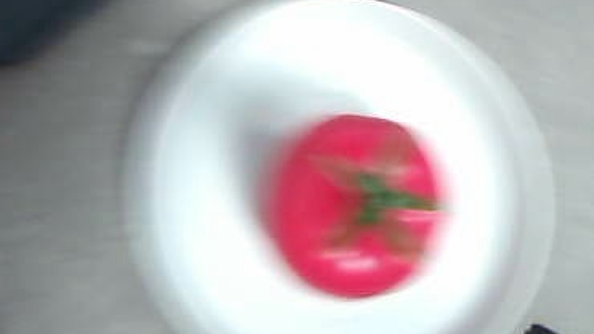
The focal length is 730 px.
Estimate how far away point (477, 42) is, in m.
0.363
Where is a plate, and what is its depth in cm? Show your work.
Pixel: (198, 272)
Opposite edges: (124, 199), (554, 199)
Size in the image = 554 - 124 = 430 px
Physical size ≈ 20.6 cm
Distance = focal length * physical size / size in the image = 730 * 20.6 / 430 = 35.0 cm
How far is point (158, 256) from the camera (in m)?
0.337
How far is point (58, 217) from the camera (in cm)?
33.8
